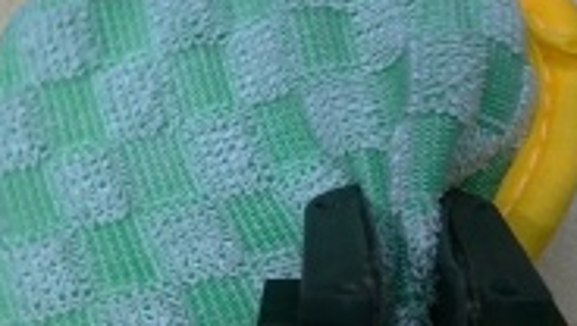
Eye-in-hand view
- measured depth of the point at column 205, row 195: 10 cm.
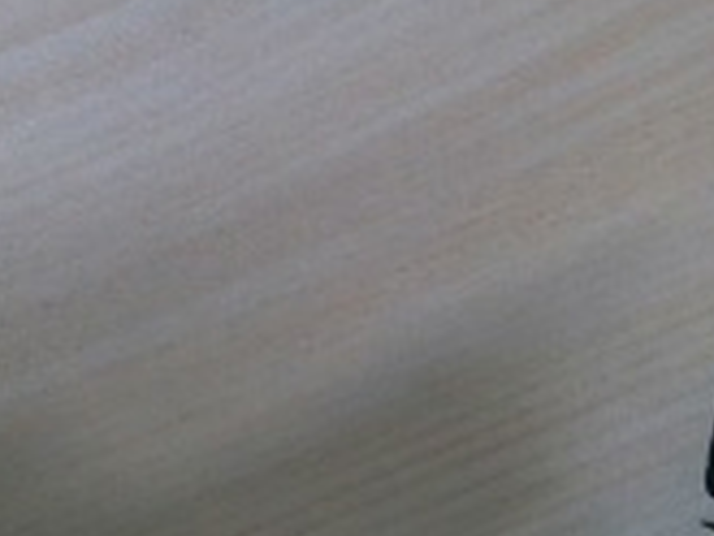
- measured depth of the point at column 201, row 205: 12 cm.
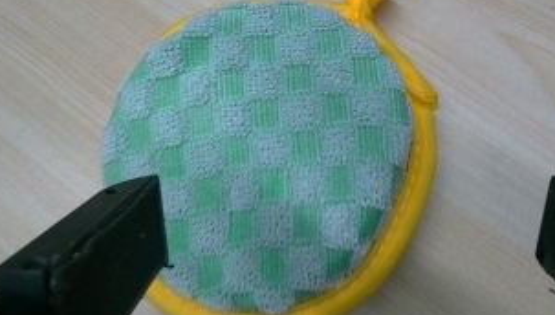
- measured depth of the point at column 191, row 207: 13 cm.
